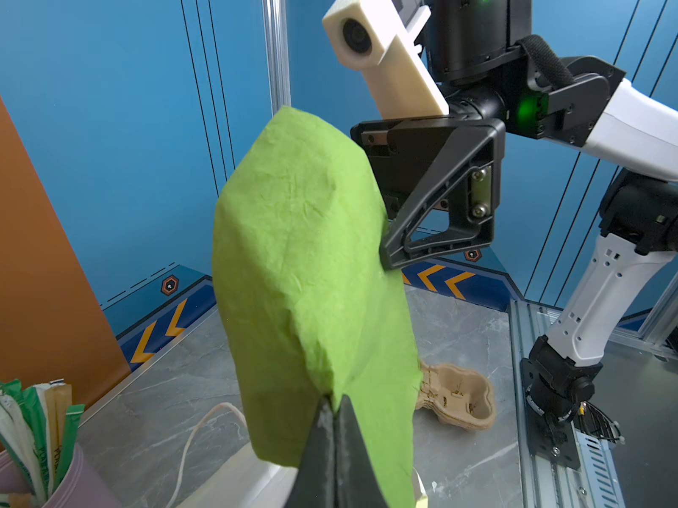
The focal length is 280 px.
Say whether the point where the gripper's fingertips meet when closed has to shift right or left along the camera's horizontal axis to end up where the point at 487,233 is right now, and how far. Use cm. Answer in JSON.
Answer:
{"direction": "right", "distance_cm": 9.0}

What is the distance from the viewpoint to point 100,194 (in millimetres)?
492

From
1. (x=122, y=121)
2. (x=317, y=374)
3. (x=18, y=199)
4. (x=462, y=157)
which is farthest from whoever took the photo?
(x=122, y=121)

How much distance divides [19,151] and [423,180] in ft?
1.824

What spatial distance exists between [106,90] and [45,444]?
484 millimetres

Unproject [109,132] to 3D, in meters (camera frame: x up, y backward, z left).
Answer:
(0.198, -0.485, 0.399)

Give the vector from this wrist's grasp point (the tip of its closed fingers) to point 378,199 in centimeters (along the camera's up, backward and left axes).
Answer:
(7.4, -4.4, -2.1)

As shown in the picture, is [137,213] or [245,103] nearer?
[137,213]

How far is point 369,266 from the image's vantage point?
116 mm

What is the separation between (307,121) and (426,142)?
0.303 feet

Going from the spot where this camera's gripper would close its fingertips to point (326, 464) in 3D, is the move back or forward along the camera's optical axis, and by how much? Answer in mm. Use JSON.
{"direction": "back", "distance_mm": 28}

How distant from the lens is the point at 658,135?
10.79 inches

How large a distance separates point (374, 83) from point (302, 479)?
20.3cm

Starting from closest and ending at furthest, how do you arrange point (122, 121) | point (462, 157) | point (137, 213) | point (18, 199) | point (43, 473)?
point (462, 157), point (43, 473), point (18, 199), point (122, 121), point (137, 213)

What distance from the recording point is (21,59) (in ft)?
1.221

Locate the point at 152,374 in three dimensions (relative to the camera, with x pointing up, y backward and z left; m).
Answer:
(-0.234, -0.590, 0.389)

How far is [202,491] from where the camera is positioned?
21.1 centimetres

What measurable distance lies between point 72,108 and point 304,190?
55.4 cm

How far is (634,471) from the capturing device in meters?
0.472

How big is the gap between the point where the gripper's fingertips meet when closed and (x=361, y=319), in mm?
30

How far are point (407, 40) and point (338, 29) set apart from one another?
0.130 ft

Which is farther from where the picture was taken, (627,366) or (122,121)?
(627,366)

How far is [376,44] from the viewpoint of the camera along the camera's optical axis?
15.3cm

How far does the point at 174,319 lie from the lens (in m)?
0.691

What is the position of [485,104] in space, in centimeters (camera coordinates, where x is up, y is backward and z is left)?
(11.0, -22.3, -11.5)

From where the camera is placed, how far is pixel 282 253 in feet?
0.304

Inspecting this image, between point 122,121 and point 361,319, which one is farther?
point 122,121
